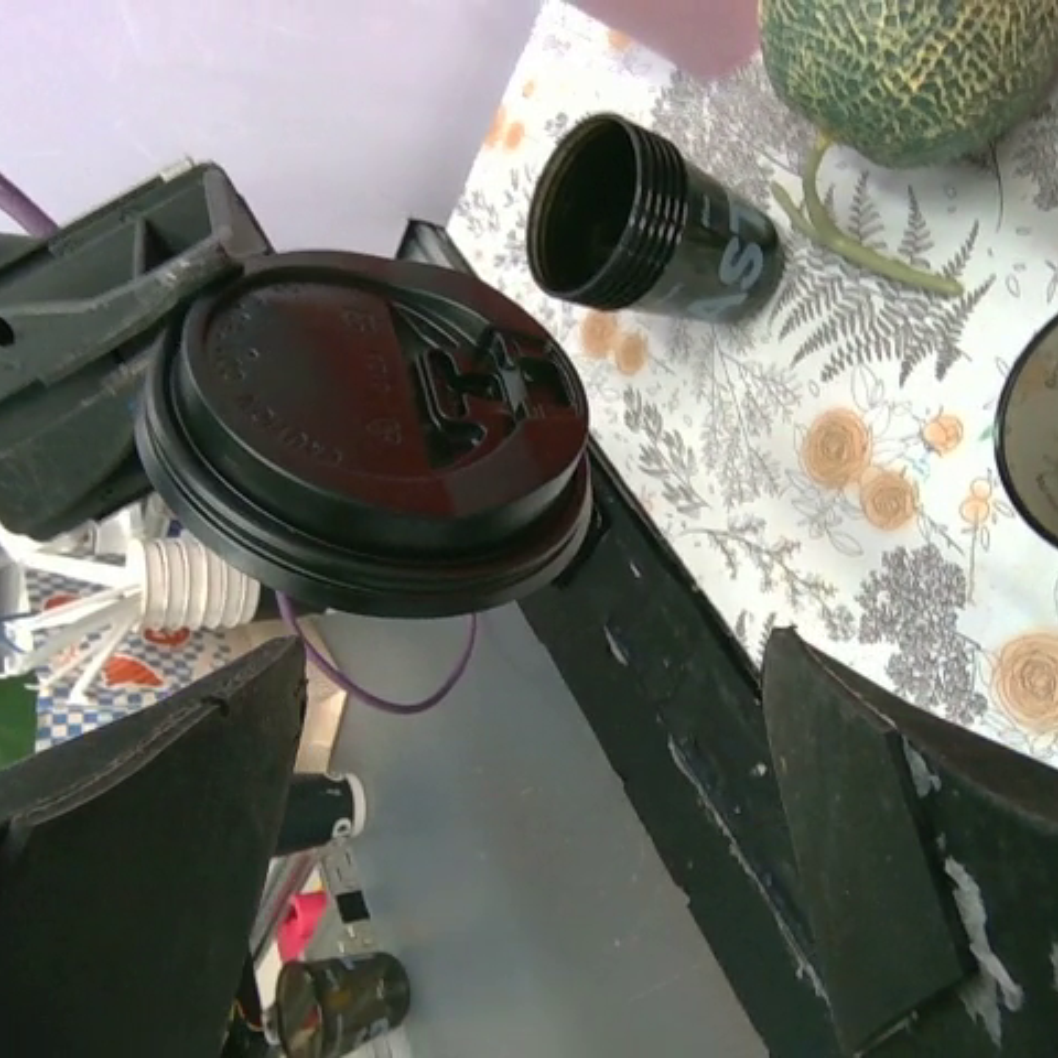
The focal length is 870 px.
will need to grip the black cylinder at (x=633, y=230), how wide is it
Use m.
0.073
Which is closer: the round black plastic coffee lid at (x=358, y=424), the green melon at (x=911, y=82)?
round black plastic coffee lid
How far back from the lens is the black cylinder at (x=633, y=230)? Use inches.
15.4
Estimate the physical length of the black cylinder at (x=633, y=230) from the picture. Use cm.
13.7
